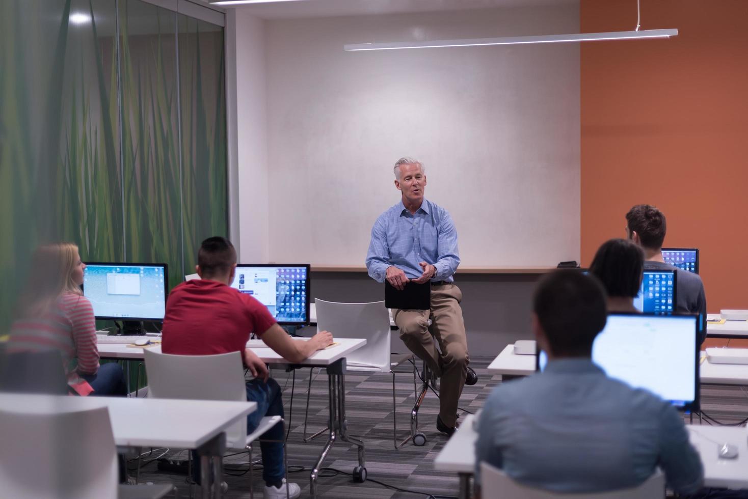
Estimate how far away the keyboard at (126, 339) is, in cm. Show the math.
Endpoints: (97, 337), (155, 338)
Physical size ≈ 33.2 cm
Size in the image = sqrt((155 - 97)^2 + (338 - 337)^2) = 58 px
Focal length ≈ 730 px
Depth = focal length * physical size / size in the image = 730 * 33.2 / 58 = 417.9 cm
